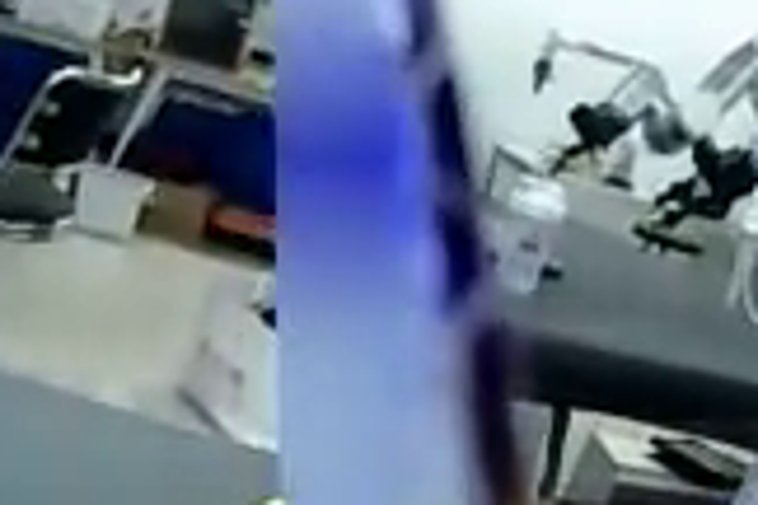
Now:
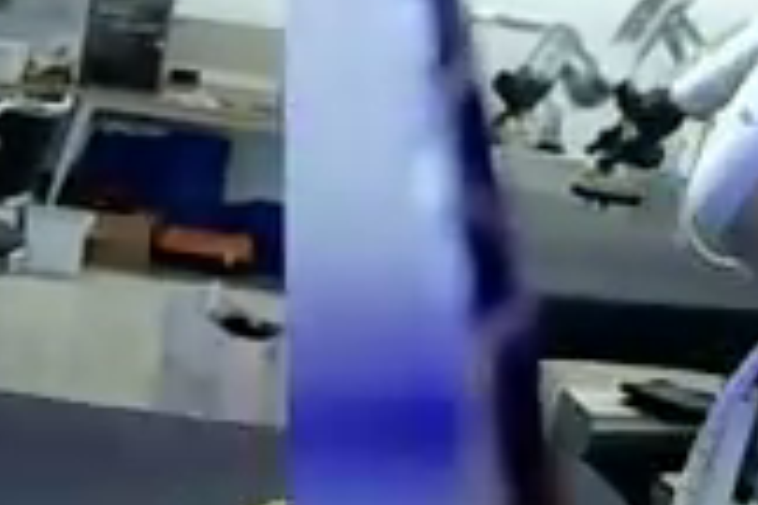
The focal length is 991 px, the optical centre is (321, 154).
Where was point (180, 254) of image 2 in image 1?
[232, 234]
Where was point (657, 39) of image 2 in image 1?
[743, 95]
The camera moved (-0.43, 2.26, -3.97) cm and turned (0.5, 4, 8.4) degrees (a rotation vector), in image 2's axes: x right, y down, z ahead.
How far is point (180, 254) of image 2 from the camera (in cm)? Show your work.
Match in image 1: (232, 234)
Lens distortion: small
Corrected for the turn = (232, 234) rotated by (-0.5, -4, -8.4) degrees = (175, 261)
Shift in y = 261 - 254 = 7 px, too small to triangulate
Depth ~ 428.6 cm
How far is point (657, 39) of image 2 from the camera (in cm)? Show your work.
Match in image 1: (743, 95)
Lens distortion: too large to triangulate
Depth ~ 228.9 cm
